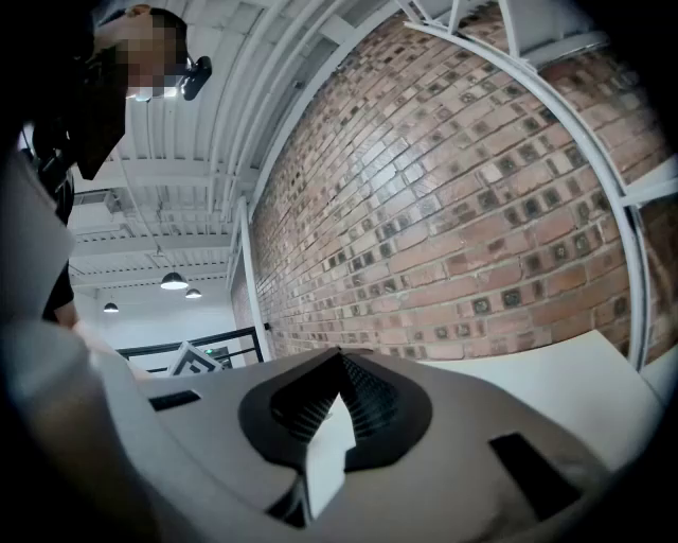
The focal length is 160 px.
**So how far away from us is the spot at x=202, y=293 in this picture?**
I'd estimate 10.5 feet.

**How far into the scene is the spot at x=328, y=147, counting from the camera?**
Close to 2.4 feet.

**I want to know how far the spot at x=269, y=215 is from the camera.**
About 4.7 feet from the camera.

**How far back from the lens is the spot at x=221, y=317?**
The camera is 11.0 feet from the spot at x=221, y=317.

**Find the depth of the spot at x=464, y=229.**
Roughly 1.2 feet.

**Work out how far the spot at x=209, y=300 is from the camera's viewpoint.**
I'd say 10.7 feet.

**Depth reading at the spot at x=380, y=299?**
About 1.9 feet from the camera.

